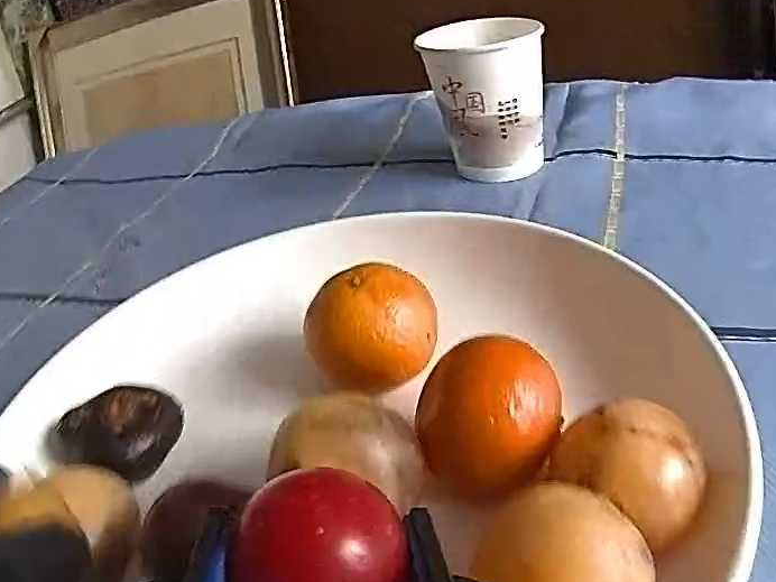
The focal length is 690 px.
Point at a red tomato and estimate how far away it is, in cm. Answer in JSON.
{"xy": [317, 563], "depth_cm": 10.0}
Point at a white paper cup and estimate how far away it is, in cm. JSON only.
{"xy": [486, 67], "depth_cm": 33.5}
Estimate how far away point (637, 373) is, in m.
0.21
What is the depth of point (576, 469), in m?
0.16
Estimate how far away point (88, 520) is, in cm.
19.9
